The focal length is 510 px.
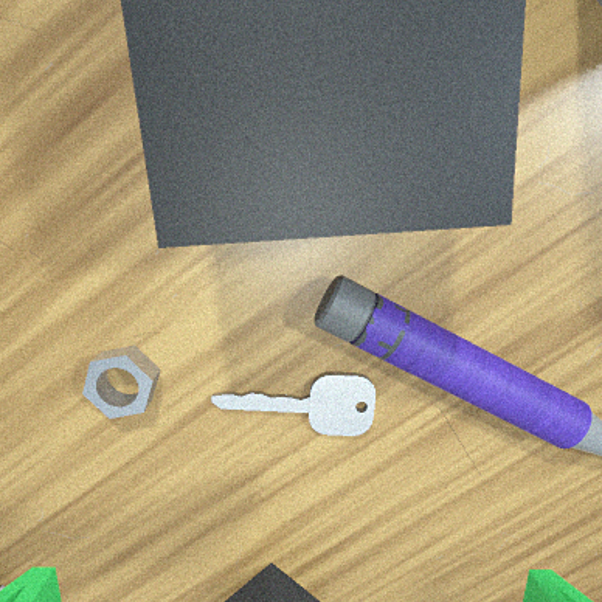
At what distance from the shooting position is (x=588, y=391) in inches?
6.63

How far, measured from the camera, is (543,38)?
0.476ft

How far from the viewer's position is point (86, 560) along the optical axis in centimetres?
18.1

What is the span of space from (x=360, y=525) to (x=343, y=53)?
153 millimetres

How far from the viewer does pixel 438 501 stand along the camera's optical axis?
6.98 inches

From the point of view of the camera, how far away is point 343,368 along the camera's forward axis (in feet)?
0.542

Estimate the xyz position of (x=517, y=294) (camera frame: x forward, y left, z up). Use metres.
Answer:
(0.161, -0.068, 0.002)

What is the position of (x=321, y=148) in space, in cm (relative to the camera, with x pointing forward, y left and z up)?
(8.9, -0.4, 2.6)

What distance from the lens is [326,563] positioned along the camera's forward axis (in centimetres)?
18.3

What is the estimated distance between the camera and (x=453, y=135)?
0.293 ft

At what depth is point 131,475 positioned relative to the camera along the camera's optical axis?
0.173 m

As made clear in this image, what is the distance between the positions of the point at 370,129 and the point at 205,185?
2.9cm

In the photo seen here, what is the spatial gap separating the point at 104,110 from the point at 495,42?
106 millimetres

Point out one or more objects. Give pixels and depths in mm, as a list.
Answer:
- key [320, 405]: 164 mm
- nut [114, 396]: 162 mm
- marker [467, 371]: 148 mm
- cube [325, 72]: 87 mm
